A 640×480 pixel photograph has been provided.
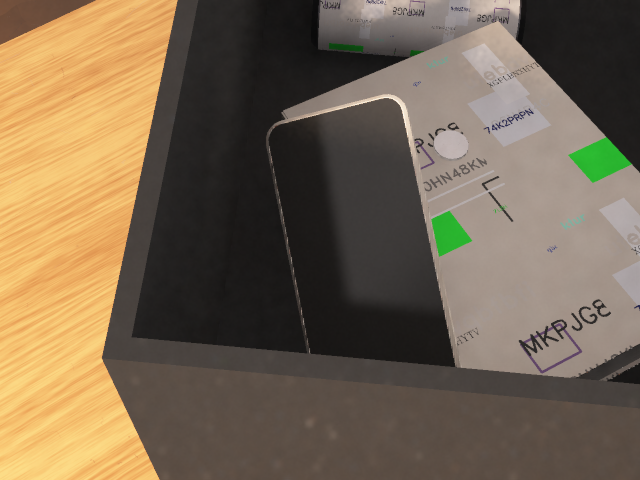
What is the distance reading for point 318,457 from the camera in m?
0.39

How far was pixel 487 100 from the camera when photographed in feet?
1.77

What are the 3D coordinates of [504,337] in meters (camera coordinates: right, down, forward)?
(0.088, 0.046, 0.455)

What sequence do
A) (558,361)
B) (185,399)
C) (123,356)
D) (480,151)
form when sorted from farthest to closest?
1. (480,151)
2. (558,361)
3. (185,399)
4. (123,356)

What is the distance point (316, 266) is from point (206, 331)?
7.9 centimetres

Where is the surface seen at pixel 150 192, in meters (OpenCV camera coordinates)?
(-0.060, -0.017, 0.340)

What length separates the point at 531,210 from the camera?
1.628 ft

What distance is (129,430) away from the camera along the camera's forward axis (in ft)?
1.72

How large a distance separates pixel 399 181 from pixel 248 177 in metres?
0.17

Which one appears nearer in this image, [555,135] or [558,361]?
[558,361]

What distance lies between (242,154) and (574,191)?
20.5 centimetres

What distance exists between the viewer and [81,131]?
617 mm

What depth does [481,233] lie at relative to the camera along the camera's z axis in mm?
489

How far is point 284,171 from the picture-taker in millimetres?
463

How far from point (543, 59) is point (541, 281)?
0.763 feet

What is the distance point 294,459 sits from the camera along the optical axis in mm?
394

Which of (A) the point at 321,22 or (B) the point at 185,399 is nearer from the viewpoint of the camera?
(B) the point at 185,399
